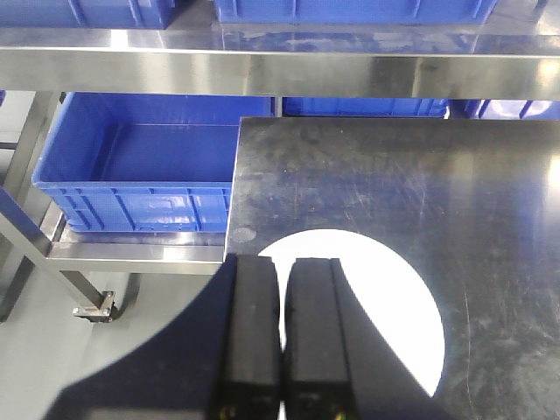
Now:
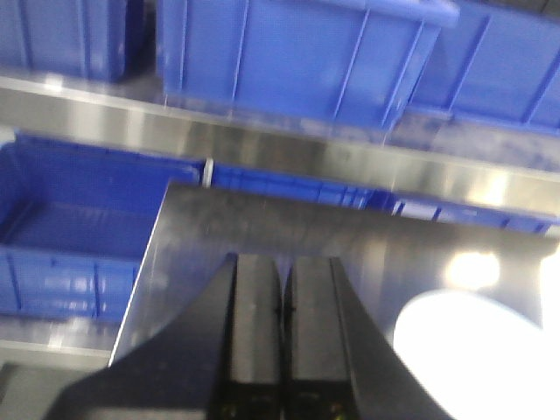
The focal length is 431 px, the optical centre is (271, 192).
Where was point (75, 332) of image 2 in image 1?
[184, 245]
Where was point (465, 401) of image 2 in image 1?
out of view
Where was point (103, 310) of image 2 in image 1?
[204, 223]
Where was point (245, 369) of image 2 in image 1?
moved
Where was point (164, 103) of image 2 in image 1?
[221, 42]
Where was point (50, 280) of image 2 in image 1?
[153, 203]
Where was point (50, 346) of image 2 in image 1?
[165, 260]
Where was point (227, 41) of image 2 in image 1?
out of view
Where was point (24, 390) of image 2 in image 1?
[153, 281]
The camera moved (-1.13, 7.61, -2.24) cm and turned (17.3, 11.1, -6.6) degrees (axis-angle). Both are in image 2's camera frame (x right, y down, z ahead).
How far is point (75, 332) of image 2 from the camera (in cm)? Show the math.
In image 1: (184, 245)
Lens distortion: small
Without the rotation = (184, 245) rotated by (-17.3, -11.1, 6.6) degrees = (65, 378)
Disparity in y = 378 − 332 = 46 px
Pixels from centre = 378 − 192 = 186 px
Depth = (focal length × move down − pixels from centre × move ahead) ÷ disparity = (431 × 7.61 − 186 × (-2.24)) ÷ 46 = (3279.91 − (-416.64)) ÷ 46 = 3696.55 ÷ 46 = 80.4 cm
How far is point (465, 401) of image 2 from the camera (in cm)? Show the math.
In image 1: out of view, so can't triangulate
Estimated depth ≈ 38.7 cm
